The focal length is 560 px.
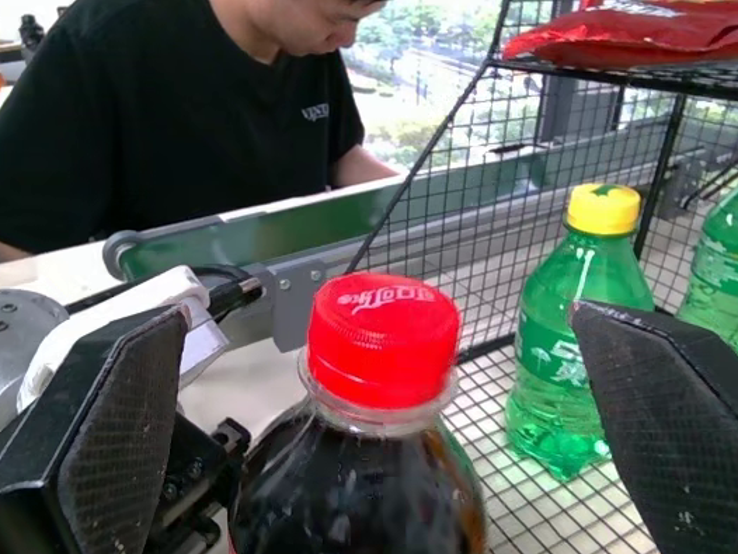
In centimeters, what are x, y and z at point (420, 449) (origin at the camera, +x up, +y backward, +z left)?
(-4.0, -12.8, -1.2)

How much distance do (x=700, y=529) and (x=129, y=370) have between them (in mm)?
77

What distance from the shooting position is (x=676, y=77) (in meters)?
0.222

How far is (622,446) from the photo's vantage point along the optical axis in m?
0.089

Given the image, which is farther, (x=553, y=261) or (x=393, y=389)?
(x=553, y=261)

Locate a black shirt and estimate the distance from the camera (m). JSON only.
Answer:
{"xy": [156, 86], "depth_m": 0.636}

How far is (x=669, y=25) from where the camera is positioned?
211 millimetres

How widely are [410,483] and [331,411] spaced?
0.025 meters

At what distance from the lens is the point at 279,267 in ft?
1.241

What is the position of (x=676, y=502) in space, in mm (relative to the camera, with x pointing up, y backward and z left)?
(-30, -76, -41)

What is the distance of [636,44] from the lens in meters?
0.206

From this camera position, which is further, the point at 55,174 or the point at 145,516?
the point at 55,174

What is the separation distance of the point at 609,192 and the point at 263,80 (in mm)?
582

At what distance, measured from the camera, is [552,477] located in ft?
1.000

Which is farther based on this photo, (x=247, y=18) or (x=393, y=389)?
(x=247, y=18)

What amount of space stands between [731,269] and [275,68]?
1.933ft

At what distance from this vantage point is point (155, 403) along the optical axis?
0.082m

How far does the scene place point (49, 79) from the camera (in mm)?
578
